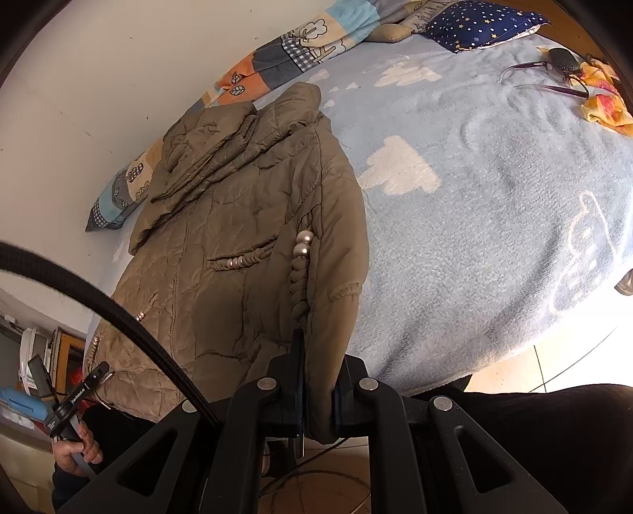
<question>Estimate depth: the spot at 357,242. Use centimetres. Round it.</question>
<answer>10 cm.</answer>
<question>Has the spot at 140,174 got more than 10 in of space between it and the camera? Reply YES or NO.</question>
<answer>YES.</answer>
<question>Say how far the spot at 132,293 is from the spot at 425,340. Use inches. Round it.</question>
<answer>18 in.</answer>
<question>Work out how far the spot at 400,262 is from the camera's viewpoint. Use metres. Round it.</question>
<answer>0.19 m.</answer>
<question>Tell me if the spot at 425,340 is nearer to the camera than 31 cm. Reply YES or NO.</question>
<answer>YES.</answer>
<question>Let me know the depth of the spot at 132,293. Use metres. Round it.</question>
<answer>0.36 m.</answer>
